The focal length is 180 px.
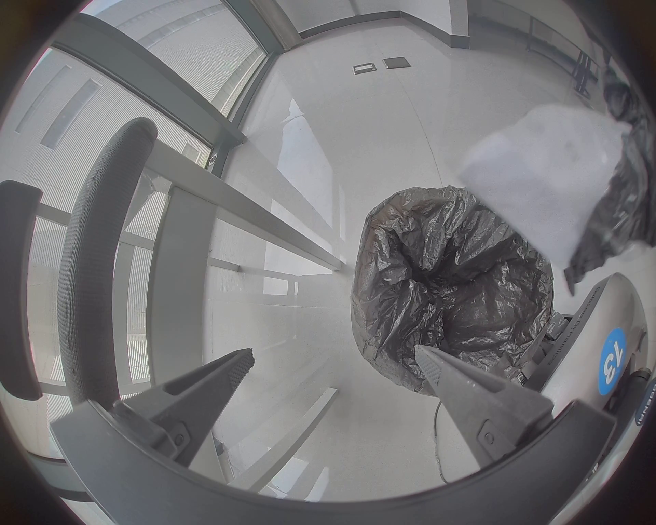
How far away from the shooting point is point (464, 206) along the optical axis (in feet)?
0.55

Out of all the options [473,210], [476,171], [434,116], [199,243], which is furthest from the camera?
[434,116]

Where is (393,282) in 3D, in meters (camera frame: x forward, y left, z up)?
(0.196, -0.075, -0.021)

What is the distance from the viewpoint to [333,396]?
1.179 ft

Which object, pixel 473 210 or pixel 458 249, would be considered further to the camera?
pixel 458 249

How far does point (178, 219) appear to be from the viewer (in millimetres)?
98

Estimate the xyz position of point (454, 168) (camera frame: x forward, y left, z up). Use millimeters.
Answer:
(393, -355, 267)

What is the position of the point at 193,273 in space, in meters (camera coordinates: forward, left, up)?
(0.109, 0.097, -0.007)

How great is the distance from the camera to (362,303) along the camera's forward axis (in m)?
0.18

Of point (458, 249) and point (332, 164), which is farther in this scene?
point (332, 164)

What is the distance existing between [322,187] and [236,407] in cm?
83.0

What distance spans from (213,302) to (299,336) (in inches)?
15.44

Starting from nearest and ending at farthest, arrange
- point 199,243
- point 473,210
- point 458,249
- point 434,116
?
point 199,243 → point 473,210 → point 458,249 → point 434,116

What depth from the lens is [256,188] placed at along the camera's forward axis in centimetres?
63.4

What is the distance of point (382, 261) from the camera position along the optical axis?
0.624ft

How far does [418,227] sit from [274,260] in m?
0.44

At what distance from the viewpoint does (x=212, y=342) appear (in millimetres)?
574

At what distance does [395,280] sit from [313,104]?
888mm

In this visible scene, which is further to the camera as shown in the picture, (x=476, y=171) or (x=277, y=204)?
(x=277, y=204)

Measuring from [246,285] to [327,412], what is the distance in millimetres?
459

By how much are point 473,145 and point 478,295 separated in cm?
48.7

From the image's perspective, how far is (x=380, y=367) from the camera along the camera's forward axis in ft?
0.57

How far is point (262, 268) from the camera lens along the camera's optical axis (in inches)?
21.55
